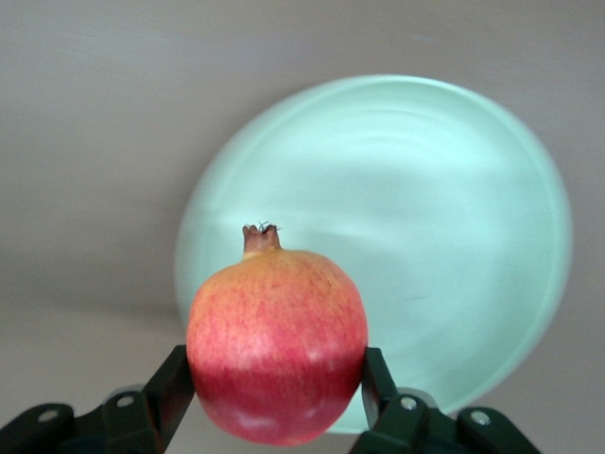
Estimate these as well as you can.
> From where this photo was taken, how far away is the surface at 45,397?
0.248 m
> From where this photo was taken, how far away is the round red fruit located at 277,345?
0.126 m
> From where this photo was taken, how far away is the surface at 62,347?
0.239 m
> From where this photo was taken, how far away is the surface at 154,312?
0.237 m
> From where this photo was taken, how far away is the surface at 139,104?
0.202 m
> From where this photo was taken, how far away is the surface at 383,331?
0.249 m
